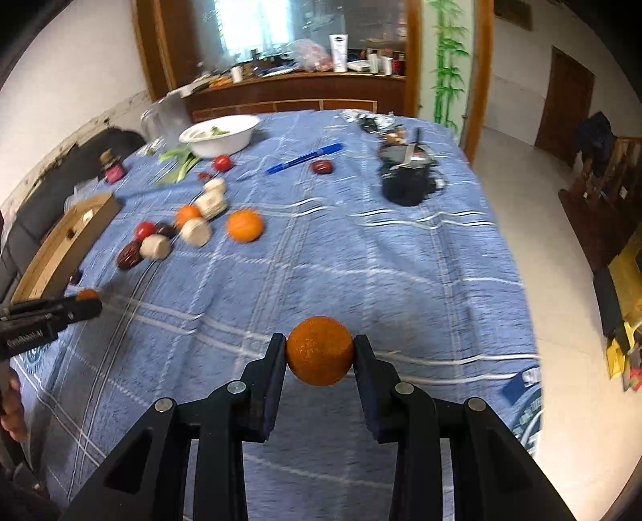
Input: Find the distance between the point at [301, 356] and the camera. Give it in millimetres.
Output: Roughly 101 millimetres
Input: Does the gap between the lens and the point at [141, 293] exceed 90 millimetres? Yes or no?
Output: Yes
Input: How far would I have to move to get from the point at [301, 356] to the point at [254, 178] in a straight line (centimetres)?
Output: Roughly 28.1 centimetres
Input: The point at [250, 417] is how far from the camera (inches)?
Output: Roughly 2.5 inches
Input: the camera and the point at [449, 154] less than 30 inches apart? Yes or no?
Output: Yes
